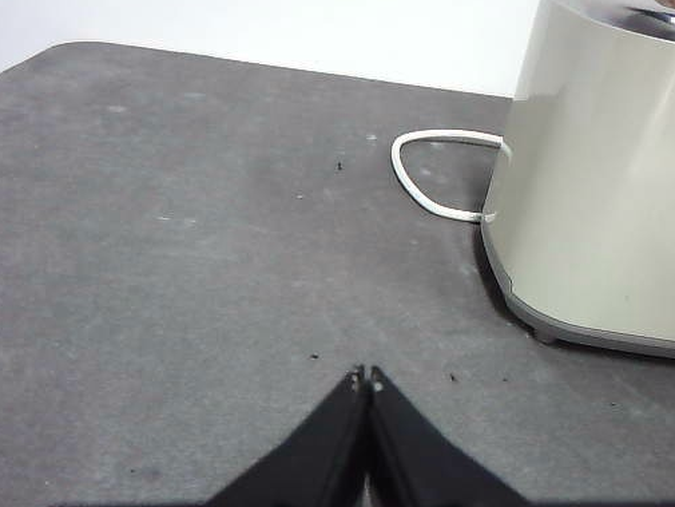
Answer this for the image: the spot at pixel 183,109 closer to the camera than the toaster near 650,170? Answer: nope
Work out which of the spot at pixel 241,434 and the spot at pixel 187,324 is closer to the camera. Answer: the spot at pixel 241,434
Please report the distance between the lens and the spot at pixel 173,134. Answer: 21in
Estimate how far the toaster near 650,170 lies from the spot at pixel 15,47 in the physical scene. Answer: 29in
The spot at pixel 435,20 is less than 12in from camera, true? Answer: nope
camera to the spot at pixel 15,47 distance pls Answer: 29in
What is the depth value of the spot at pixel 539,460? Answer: 11in
